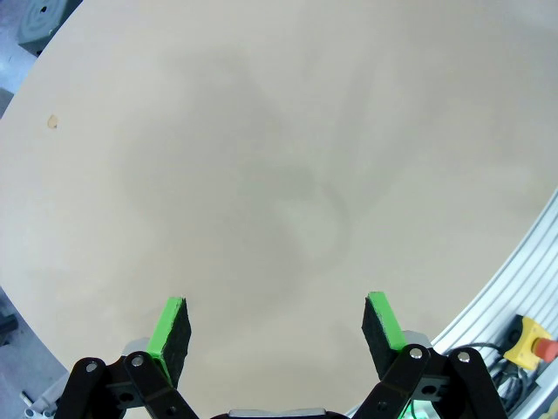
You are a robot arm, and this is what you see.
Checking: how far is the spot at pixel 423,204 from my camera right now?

~0.29 metres

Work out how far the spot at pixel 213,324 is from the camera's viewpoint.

~0.32 metres

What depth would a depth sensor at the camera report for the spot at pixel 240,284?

~0.31 metres

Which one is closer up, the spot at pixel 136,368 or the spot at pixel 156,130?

The spot at pixel 136,368

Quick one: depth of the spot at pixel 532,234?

~0.42 metres

